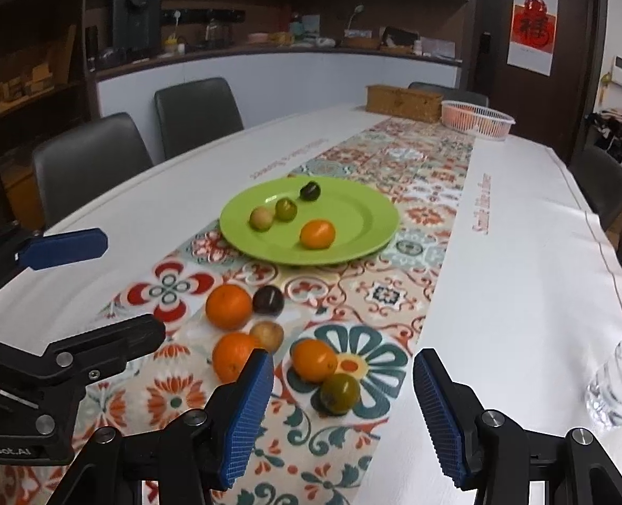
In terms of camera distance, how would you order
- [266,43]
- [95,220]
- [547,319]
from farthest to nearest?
[266,43], [95,220], [547,319]

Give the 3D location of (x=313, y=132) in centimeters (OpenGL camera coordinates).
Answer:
(0.1, 31.4, -80.8)

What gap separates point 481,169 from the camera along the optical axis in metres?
0.62

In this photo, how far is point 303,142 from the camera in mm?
731

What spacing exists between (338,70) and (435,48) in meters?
0.68

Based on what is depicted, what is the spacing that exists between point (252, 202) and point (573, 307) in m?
0.43

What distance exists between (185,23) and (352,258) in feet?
5.89

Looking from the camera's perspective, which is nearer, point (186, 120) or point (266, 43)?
point (186, 120)

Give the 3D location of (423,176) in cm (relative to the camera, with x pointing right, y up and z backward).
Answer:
(20.5, 14.2, -56.2)

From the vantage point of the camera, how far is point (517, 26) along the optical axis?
1517 mm

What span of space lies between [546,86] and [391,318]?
243.9cm

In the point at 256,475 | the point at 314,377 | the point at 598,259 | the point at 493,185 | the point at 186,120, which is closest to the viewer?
the point at 256,475

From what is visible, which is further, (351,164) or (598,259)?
(351,164)

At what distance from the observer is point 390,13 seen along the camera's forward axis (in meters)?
1.77

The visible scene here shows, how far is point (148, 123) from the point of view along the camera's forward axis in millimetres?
1038

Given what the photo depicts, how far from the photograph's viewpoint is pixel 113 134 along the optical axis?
827 mm

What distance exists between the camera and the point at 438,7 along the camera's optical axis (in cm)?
159.5

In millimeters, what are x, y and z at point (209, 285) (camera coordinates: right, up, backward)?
(-104, -32, -320)

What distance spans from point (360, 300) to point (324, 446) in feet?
0.48

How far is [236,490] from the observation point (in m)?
0.16

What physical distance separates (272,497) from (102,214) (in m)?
0.50

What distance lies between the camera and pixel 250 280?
0.33 m

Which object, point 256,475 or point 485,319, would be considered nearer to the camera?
point 256,475
